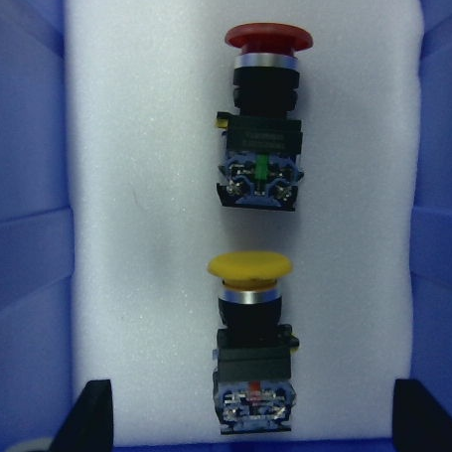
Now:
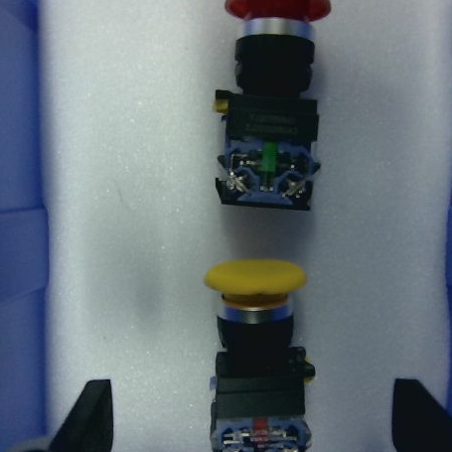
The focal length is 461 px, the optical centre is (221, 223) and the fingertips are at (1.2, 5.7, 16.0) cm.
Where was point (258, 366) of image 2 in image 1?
[252, 339]
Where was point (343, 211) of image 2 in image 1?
[323, 210]
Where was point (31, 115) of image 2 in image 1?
[59, 129]
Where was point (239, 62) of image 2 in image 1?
[237, 87]
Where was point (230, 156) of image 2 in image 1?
[230, 166]
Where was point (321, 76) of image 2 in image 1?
[305, 97]
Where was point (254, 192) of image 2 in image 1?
[249, 196]
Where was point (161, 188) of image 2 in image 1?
[170, 191]
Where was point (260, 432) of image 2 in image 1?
[254, 393]
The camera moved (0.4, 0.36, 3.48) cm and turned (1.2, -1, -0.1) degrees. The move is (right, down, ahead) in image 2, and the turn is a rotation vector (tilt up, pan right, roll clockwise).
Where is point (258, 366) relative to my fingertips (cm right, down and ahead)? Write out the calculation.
Match in image 1: (252, 339)
Lens distortion: small
With the camera's turn undone = (252, 339) rotated by (-1.2, 1, 0.1) degrees = (260, 350)
Parallax in y = 350 − 366 = -16 px
Pixels from centre = 350 − 223 = 127 px
Depth = (focal length × move down − pixels from centre × move ahead) / parallax = (461 × 0.36 − 127 × 3.48) / (-16) = (165.96 − 441.96) / (-16) = -276 / (-16) = 17.2 cm
Right of the camera = (x − centre x) × depth / focal length = (258 − 221) × 17.2 / 461 = 1.4 cm
Down from the camera = (y − centre y) × depth / focal length = (366 − 223) × 17.2 / 461 = 5.3 cm
Offset = (right, down, depth) − fingertips = (1.4, 5.3, 17.2) − (1.2, 5.7, 16.0) = (0.2, -0.4, 1.2) cm
Would closing now pinch that exact spot? maybe
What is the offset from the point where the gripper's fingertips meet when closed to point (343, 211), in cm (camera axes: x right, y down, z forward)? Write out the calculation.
Match in image 1: (323, 210)
Lens distortion: small, but the shift is too small to rely on once the turn is undone
Depth ≈ 19.3 cm
Right of the camera = (x − centre x) × depth / focal length = (343 − 221) × 19.3 / 461 = 5.1 cm
Down from the camera = (y − centre y) × depth / focal length = (211 − 223) × 19.3 / 461 = -0.5 cm
Offset = (right, down, depth) − fingertips = (5.1, -0.5, 19.3) − (1.2, 5.7, 16.0) = (3.9, -6.2, 3.3) cm
Would closing now pinch that exact spot? no
